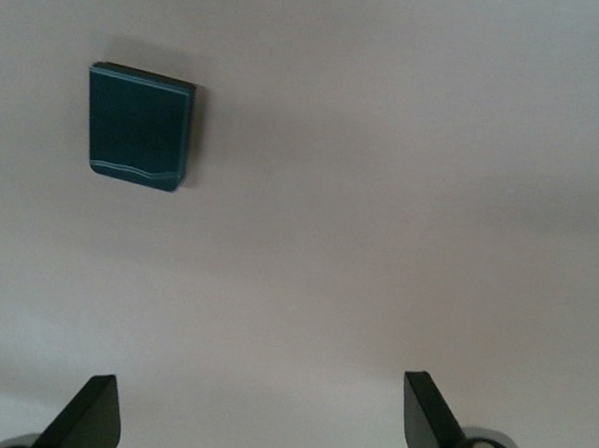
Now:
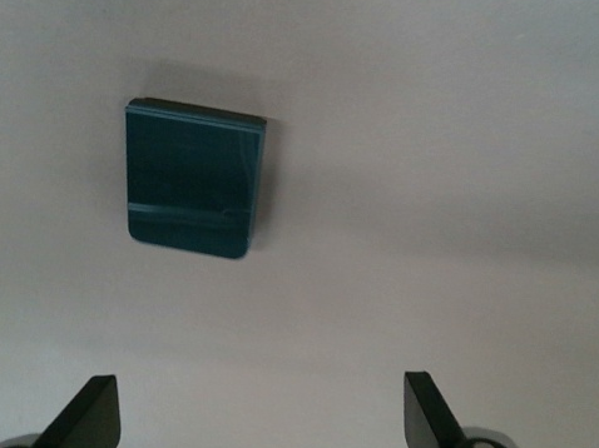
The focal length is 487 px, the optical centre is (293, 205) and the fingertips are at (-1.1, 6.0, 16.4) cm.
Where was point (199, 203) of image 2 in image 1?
[143, 146]
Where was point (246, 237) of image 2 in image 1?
[177, 176]
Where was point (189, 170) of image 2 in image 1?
[136, 120]
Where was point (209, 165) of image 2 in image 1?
[151, 117]
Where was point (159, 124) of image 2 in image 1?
[115, 83]
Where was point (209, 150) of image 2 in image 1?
[151, 106]
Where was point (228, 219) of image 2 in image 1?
[164, 162]
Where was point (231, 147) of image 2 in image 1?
[168, 105]
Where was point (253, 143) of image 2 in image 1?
[184, 102]
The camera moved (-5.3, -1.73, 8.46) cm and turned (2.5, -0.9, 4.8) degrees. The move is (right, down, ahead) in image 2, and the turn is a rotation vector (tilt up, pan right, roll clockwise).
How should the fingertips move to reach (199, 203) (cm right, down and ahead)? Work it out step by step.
Same point in image 1: (143, 146)
Lens distortion: small
With the camera's turn undone = (143, 146) rotated by (-2.5, 0.9, -4.8) degrees = (148, 180)
Shift in x = 148 − 199 = -51 px
Pixels from centre = 148 − 293 = -145 px
Depth = (focal length × move right − pixels from centre × move ahead) ÷ shift = (487 × (-5.3) − (-145) × 8.46) ÷ (-51) = (-2581.1 − (-1226.7)) ÷ (-51) = -1354.4 ÷ (-51) = 26.6 cm
Right of the camera = (x − centre x) × depth ÷ focal length = (199 − 293) × 26.6 ÷ 487 = -5.1 cm
Down from the camera = (y − centre y) × depth ÷ focal length = (203 − 205) × 26.6 ÷ 487 = -0.1 cm
Offset = (right, down, depth) − fingertips = (-5.1, -0.1, 26.6) − (-1.1, 6.0, 16.4) = (-4.0, -6.1, 10.2) cm
Is that point where the fingertips would close? no
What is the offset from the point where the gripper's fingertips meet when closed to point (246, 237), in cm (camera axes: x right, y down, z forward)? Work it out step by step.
Same point in image 1: (177, 176)
Lens distortion: small
With the camera's turn undone = (177, 176) rotated by (-2.5, 0.9, -4.8) degrees = (184, 207)
Shift in x = 184 − 246 = -62 px
Pixels from centre = 184 − 293 = -109 px
Depth = (focal length × move right − pixels from centre × move ahead) ÷ shift = (487 × (-5.3) − (-109) × 8.46) ÷ (-62) = (-2581.1 − (-922.14)) ÷ (-62) = -1658.96 ÷ (-62) = 26.8 cm
Right of the camera = (x − centre x) × depth ÷ focal length = (246 − 293) × 26.8 ÷ 487 = -2.6 cm
Down from the camera = (y − centre y) × depth ÷ focal length = (237 − 205) × 26.8 ÷ 487 = 1.8 cm
Offset = (right, down, depth) − fingertips = (-2.6, 1.8, 26.8) − (-1.1, 6.0, 16.4) = (-1.5, -4.2, 10.4) cm
Is that point where the fingertips would close? no
